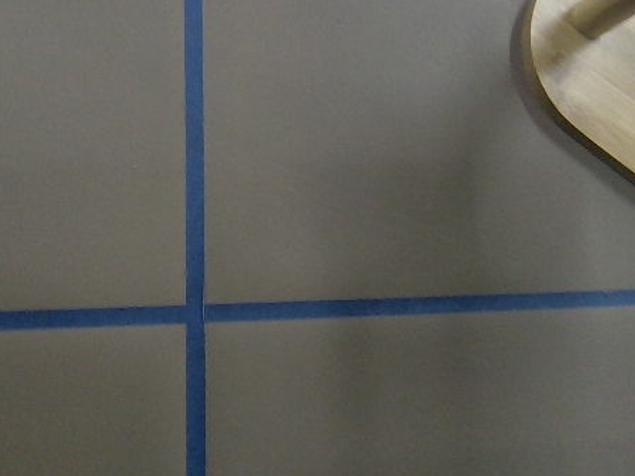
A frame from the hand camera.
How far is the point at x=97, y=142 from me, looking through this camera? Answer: around 0.338 meters
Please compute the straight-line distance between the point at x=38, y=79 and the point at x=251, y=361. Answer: around 0.184 meters
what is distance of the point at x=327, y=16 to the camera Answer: around 0.366 meters
